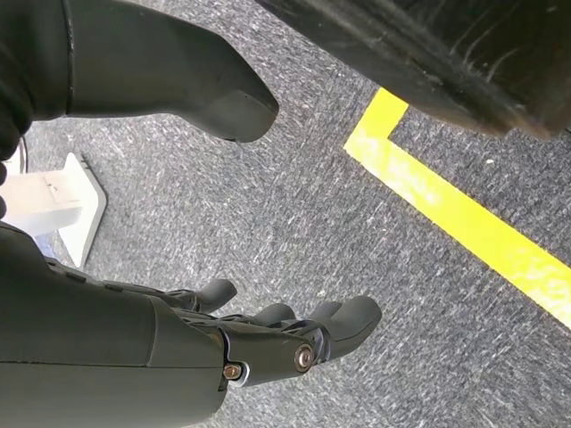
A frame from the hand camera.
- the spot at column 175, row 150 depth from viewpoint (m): 1.015
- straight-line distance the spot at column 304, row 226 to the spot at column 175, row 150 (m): 0.440
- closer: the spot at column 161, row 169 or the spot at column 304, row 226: spot at column 304, row 226
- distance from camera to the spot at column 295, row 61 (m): 0.772
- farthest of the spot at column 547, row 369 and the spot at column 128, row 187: spot at column 128, row 187
